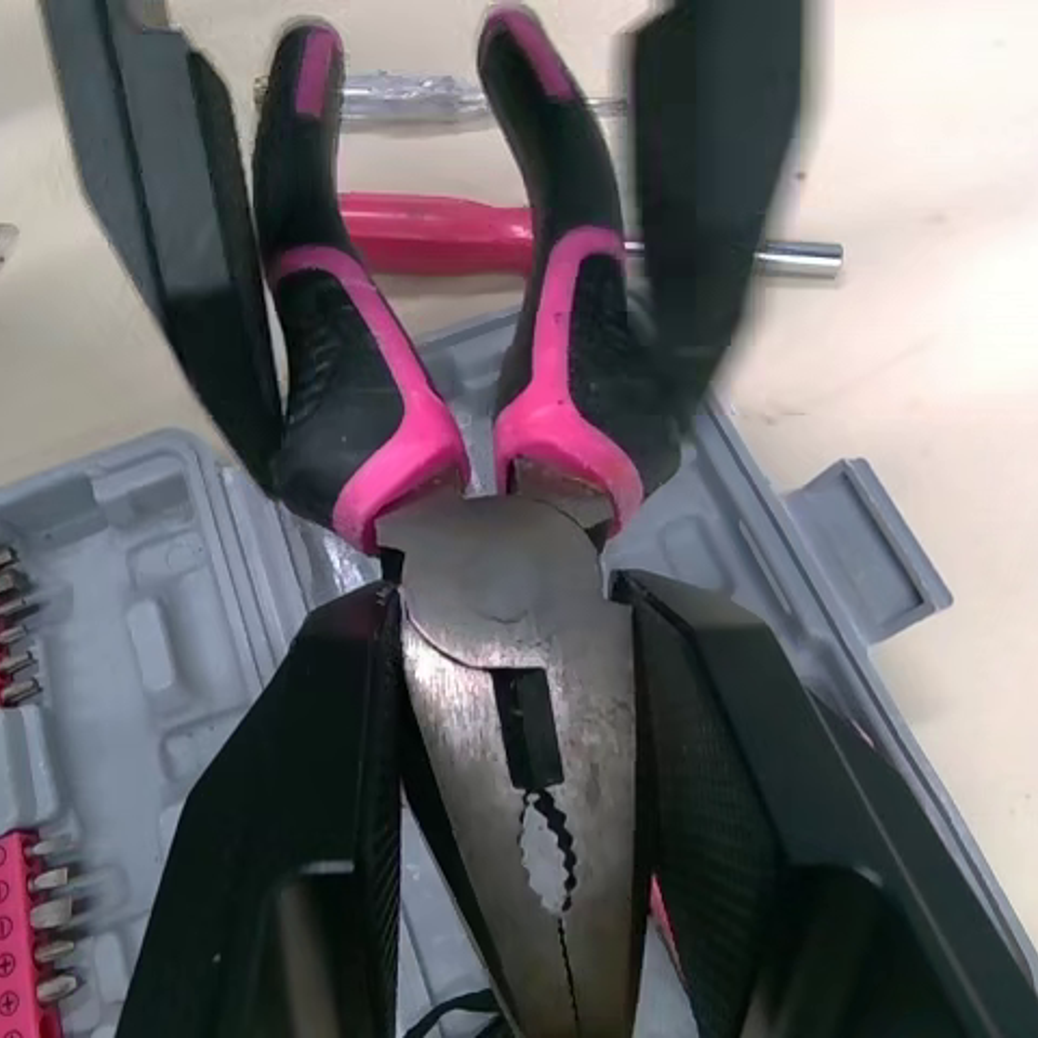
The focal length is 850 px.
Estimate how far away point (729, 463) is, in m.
0.22
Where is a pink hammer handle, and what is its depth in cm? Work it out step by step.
Location: (431, 236)
Edge pixels: (433, 276), (438, 196)
Size in the image = sqrt((438 - 433)^2 + (276 - 196)^2) = 80 px
Physical size: about 2.4 cm
Depth = focal length * physical size / size in the image = 850 * 2.4 / 80 = 25.5 cm
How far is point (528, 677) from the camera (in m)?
0.08
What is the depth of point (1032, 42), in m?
0.30
